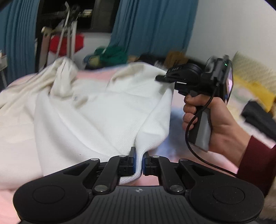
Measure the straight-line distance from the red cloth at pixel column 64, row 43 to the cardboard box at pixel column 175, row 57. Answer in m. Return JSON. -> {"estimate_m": 1.51}
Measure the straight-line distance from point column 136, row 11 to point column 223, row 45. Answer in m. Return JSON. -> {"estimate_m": 1.29}
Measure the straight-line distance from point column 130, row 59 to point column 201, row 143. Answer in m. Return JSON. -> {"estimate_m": 1.62}
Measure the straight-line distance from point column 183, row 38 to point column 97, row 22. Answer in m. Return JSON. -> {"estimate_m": 1.42}
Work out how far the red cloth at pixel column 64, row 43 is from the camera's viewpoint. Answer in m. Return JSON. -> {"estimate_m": 0.95}
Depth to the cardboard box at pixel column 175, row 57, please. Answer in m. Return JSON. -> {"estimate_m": 1.72}
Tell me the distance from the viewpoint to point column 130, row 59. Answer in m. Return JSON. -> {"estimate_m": 1.57}
